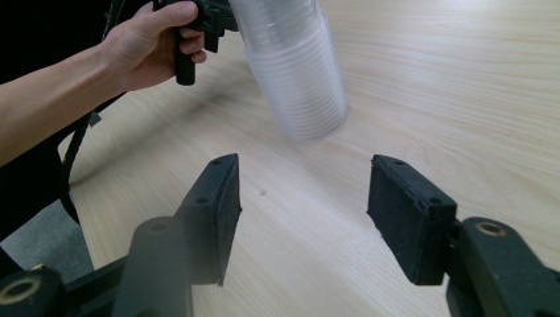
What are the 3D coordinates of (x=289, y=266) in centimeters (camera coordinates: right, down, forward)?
(0.7, 7.4, 19.6)

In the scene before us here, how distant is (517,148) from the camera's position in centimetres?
19.3

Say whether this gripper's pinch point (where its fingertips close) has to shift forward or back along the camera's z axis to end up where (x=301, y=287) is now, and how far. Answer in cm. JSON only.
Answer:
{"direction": "forward", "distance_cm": 7.2}

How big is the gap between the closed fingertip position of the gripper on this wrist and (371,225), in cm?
10.6

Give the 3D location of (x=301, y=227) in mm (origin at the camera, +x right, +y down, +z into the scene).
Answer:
(16, 52, 212)

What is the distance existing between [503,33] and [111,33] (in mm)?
385

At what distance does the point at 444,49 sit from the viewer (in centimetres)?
28.6

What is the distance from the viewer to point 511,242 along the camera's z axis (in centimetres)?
6.1

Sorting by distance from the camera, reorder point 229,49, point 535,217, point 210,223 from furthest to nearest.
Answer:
point 229,49 → point 535,217 → point 210,223

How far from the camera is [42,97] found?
29.3cm

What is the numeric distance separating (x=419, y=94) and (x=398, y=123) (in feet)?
0.130

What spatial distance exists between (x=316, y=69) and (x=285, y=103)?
0.126 ft

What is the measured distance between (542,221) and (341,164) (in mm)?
127

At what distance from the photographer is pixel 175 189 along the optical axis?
0.293m

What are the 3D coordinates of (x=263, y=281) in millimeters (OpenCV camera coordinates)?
(-11, 85, 195)

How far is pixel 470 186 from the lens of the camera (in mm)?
188

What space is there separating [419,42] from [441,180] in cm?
18.3

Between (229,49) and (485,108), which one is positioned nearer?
(485,108)

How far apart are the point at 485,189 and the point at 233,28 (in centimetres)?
25.7

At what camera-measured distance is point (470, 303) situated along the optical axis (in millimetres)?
63

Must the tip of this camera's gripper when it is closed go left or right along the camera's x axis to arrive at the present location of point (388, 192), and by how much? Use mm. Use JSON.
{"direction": "right", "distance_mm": 25}

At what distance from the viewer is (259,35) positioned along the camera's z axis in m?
0.204

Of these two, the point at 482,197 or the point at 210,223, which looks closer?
the point at 210,223

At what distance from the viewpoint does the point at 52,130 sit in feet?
1.030

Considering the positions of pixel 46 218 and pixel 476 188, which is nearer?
pixel 476 188

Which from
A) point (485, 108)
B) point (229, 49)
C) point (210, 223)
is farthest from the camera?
point (229, 49)

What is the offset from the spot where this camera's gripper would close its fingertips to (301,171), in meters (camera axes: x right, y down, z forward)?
(0.010, 0.005, 0.136)
